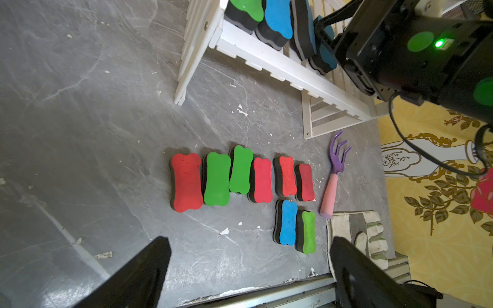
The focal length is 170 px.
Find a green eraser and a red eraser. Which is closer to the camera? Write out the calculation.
Green eraser: at (242, 155), depth ≈ 28.4 cm
Red eraser: at (187, 199), depth ≈ 22.4 cm
Depths: 22.4 < 28.4
Closer: red eraser
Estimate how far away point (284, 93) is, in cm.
39.9
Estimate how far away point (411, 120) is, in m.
0.641
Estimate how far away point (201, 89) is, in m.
0.286
